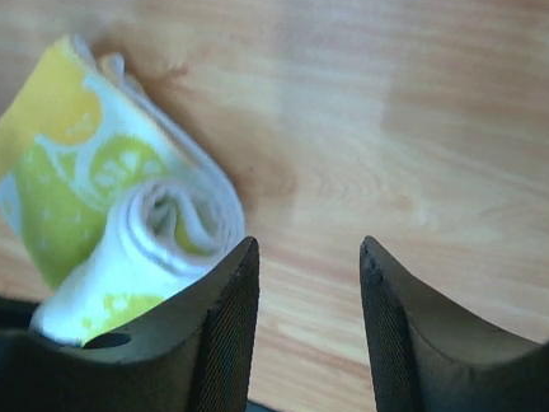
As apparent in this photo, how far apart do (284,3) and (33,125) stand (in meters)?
0.135

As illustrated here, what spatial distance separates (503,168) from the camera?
168mm

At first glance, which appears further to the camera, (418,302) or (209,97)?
(209,97)

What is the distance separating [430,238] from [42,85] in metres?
0.181

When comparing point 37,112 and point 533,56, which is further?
point 37,112

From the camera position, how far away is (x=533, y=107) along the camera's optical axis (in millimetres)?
153

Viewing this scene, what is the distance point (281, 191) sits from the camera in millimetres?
217

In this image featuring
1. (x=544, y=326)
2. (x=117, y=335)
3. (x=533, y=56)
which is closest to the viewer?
(x=117, y=335)

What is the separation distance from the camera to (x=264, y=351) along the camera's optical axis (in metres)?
0.282

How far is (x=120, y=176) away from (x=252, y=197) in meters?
0.059

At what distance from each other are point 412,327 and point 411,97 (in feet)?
0.363

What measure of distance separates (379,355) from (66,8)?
199 mm

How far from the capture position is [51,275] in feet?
0.854

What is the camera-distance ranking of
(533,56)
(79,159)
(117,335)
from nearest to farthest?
(117,335)
(533,56)
(79,159)

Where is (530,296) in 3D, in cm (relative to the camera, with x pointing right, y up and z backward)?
(10.2, -3.6, -19.0)

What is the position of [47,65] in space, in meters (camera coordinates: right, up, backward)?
(-0.098, 0.061, -0.218)

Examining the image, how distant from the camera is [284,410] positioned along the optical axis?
30.4cm

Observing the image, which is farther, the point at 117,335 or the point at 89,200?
the point at 89,200

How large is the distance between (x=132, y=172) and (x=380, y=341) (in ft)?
0.510

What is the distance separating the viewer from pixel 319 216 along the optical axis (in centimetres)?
21.5

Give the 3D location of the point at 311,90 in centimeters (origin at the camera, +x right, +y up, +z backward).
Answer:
(1.4, 4.4, -18.5)

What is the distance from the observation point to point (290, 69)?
184mm

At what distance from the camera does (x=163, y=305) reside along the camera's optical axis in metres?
0.095
